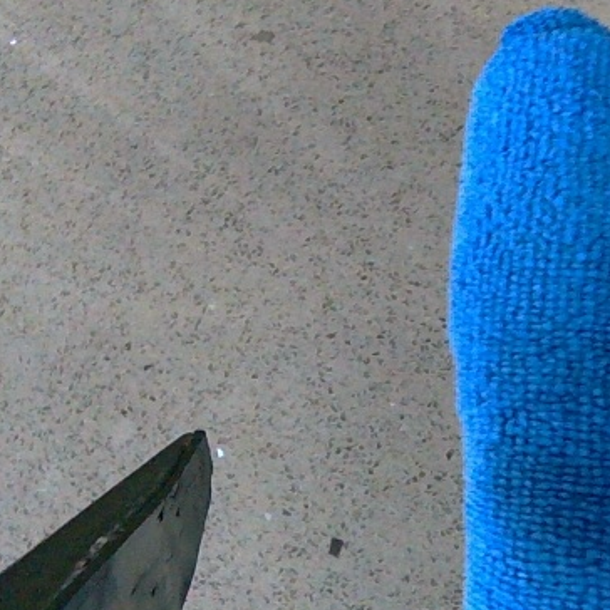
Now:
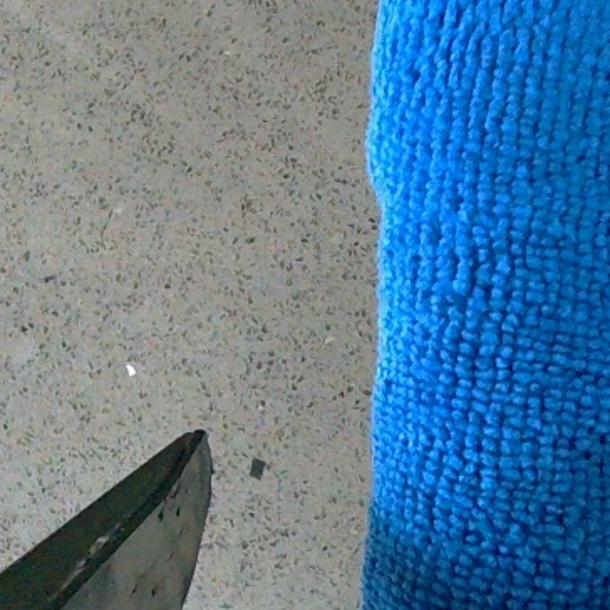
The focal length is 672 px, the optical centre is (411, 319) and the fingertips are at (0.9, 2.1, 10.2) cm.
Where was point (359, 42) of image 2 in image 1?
[429, 159]
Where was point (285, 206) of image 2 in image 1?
[363, 305]
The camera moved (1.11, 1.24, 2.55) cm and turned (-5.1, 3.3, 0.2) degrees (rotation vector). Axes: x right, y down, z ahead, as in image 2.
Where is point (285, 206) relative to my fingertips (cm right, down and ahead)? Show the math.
Match in image 1: (363, 305)
Lens distortion: small
With the camera's turn undone = (363, 305) rotated by (5.1, -3.3, -0.2) degrees = (323, 245)
Shift in y = 245 - 206 = 39 px
Pixels from centre = 245 - 319 = -74 px
Depth = (focal length × move down - pixels from centre × move ahead) / shift = (672 × 1.24 - (-74) × 2.55) / 39 = (833.28 - (-188.7)) / 39 = 1021.98 / 39 = 26.2 cm
Right of the camera = (x - centre x) × depth / focal length = (285 - 411) × 26.2 / 672 = -4.9 cm
Down from the camera = (y - centre y) × depth / focal length = (206 - 319) × 26.2 / 672 = -4.4 cm
From the fingertips = (right, down, depth) - fingertips = (-4.9, -4.4, 26.2) - (0.9, 2.1, 10.2) = (-5.8, -6.5, 16.0) cm
Would the fingertips close on that exact spot? no
